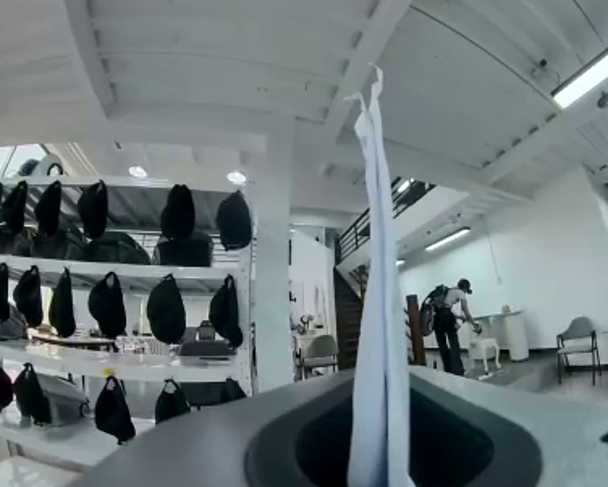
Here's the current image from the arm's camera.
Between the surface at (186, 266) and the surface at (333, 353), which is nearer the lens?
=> The surface at (186, 266)
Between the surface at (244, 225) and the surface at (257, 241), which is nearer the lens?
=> The surface at (244, 225)
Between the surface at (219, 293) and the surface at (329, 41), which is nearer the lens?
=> The surface at (219, 293)
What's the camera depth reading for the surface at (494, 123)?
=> 170 cm
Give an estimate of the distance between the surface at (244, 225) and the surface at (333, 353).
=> 224 cm
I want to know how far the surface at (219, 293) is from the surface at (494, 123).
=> 258 cm
